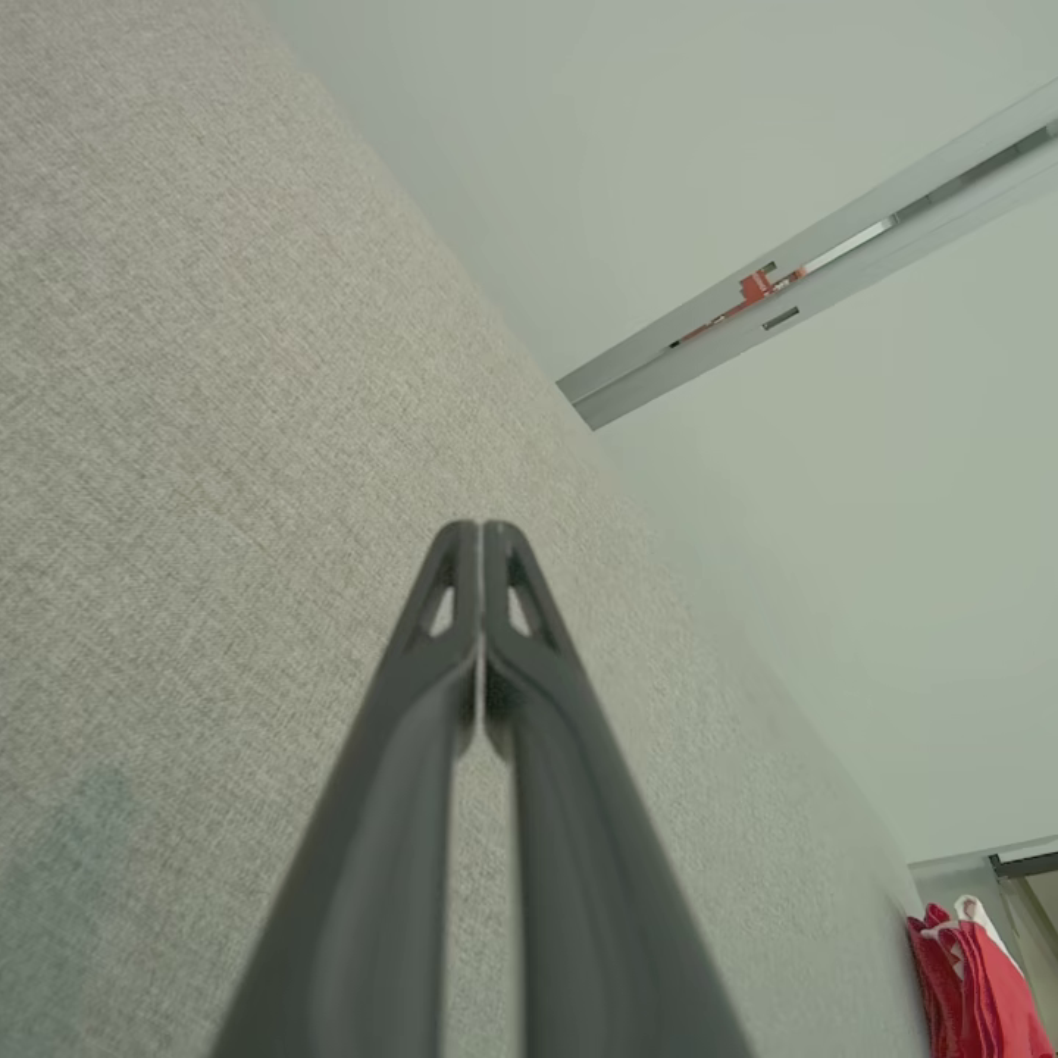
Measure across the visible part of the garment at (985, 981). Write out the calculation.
Actual size ≈ 6.7 cm
Endpoints: (922, 994), (1022, 974)
Apparent size = √((1022 - 922)² + (994 - 974)²) = 102 px
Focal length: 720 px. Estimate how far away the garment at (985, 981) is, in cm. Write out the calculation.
Depth = focal length × actual size / apparent size = 720 × 6.7 / 102 = 47.3 cm
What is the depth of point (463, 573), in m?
0.09
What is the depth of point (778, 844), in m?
0.39
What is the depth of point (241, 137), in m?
0.28
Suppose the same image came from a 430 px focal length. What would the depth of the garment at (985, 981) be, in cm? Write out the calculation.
Depth = focal length × actual size / apparent size = 430 × 6.7 / 102 = 28.2 cm
